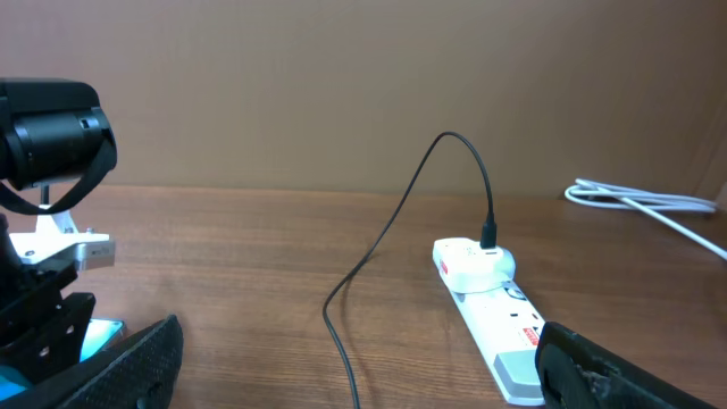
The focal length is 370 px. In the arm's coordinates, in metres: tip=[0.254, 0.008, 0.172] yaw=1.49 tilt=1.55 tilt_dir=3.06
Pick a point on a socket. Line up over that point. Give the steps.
Socket: pixel (499, 307)
Going straight down, the gripper lands: below the picture
Offset right in the picture ≈ 0.130 m
Offset up in the picture ≈ 0.196 m
Picture right, in the arm's axes = (cos(yaw), sin(yaw)) = (cos(1.49), sin(1.49)) = (0.081, 0.997)
Picture up, in the arm's axes = (-sin(yaw), cos(yaw)) = (-0.997, 0.081)
Move = offset right · picture right + offset up · picture up = 0.130 · (0.081, 0.997) + 0.196 · (-0.997, 0.081) = (-0.185, 0.145) m
Goal = tip + move = (0.254, 0.008) + (-0.185, 0.145) = (0.069, 0.153) m
Distance to move = √((-0.185)² + 0.145²) = 0.235 m
Lined up already (within 0.02 m)? 0.235 ≥ 0.02, so no
